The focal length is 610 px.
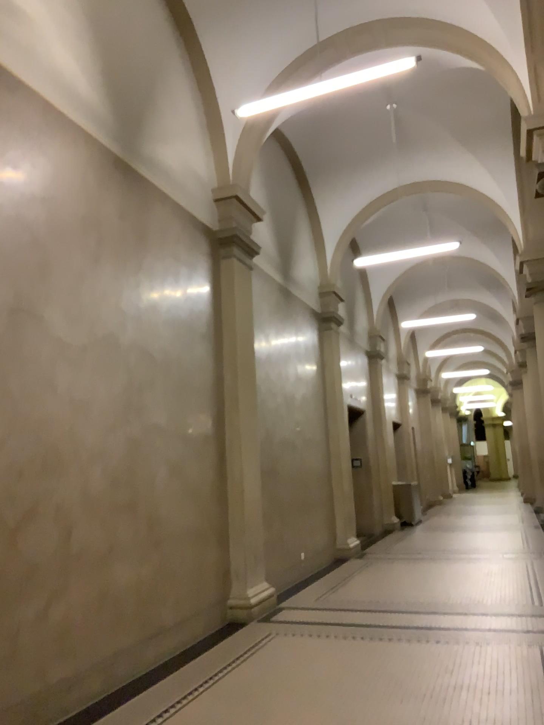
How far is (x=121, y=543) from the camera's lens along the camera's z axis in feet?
15.4

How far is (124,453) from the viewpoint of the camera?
4.84 m

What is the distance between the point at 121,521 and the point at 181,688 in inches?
49.5

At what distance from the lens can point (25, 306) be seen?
3939 mm

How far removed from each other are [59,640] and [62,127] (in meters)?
3.60

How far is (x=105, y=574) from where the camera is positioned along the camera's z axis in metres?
4.45

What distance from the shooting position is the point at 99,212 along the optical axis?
489 cm

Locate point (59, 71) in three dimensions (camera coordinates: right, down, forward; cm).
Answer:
(-158, -212, 455)

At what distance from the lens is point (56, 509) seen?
402cm

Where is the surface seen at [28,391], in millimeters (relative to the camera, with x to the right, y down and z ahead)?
(-1545, 230, 3881)

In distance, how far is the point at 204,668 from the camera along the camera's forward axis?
4609mm

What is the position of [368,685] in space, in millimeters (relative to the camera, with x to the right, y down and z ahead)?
(663, 2251, 4145)

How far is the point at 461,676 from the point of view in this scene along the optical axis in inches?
163

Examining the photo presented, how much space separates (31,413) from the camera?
3.89m
